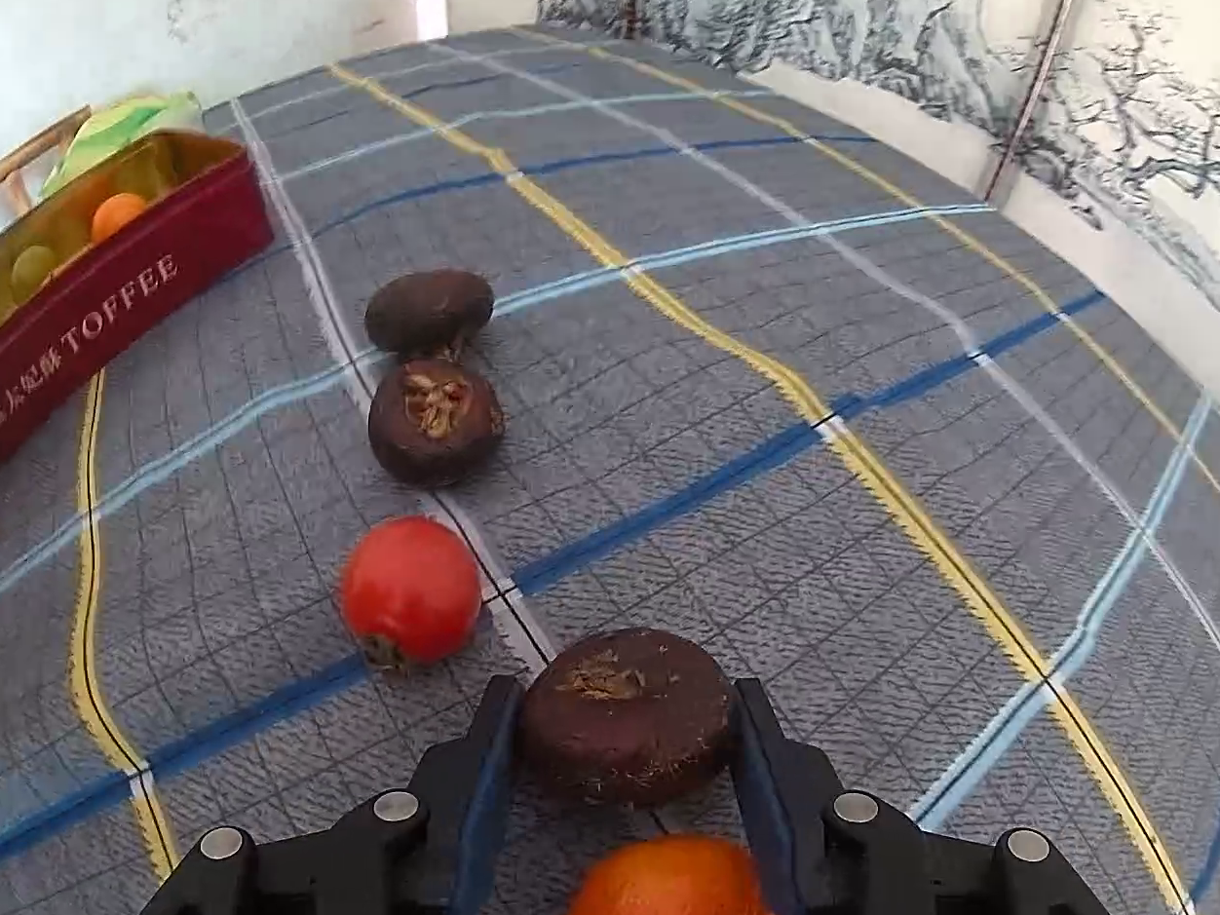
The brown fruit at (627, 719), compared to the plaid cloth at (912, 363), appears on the left side in the image.
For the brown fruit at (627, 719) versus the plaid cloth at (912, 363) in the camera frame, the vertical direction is down.
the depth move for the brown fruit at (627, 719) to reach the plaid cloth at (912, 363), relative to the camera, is farther
